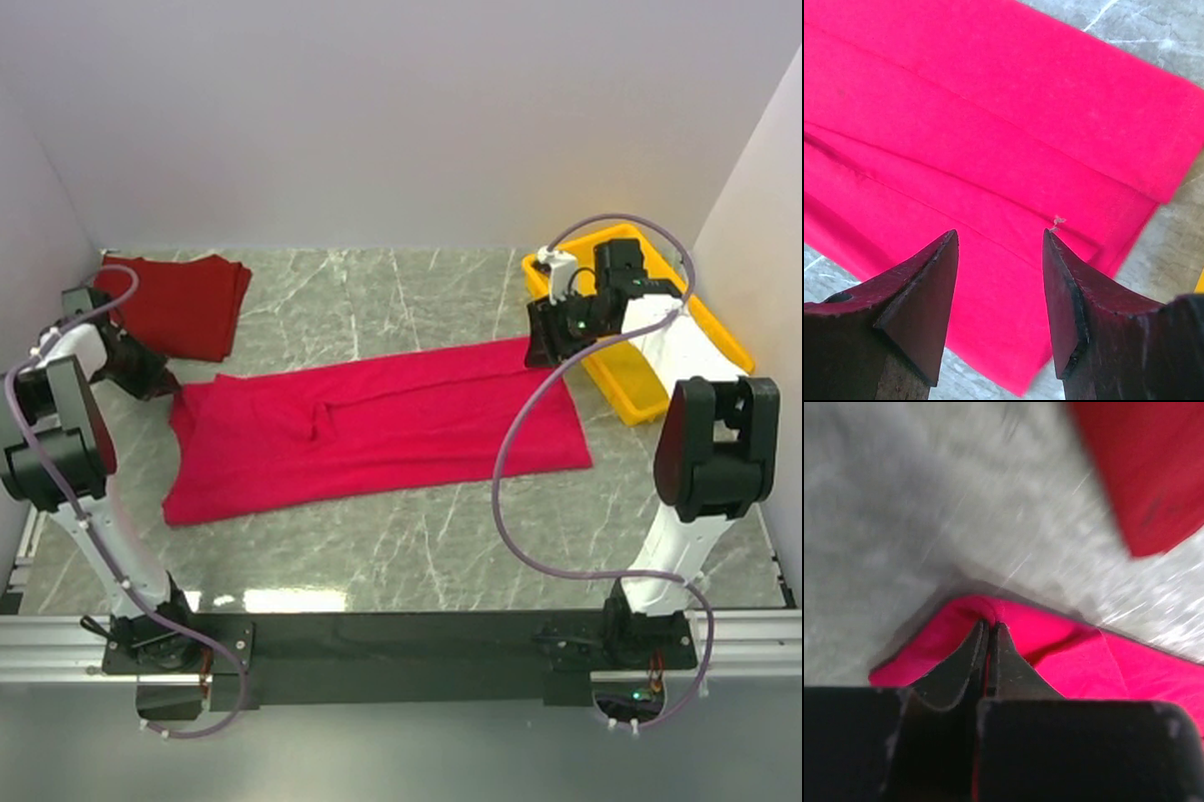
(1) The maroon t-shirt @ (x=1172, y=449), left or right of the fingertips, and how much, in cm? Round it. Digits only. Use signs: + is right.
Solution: +7
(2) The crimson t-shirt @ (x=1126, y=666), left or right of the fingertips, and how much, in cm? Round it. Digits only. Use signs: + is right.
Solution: +10
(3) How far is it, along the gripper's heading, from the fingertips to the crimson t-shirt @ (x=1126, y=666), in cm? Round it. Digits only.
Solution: 5
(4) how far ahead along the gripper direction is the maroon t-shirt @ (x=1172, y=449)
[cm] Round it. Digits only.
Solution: 5
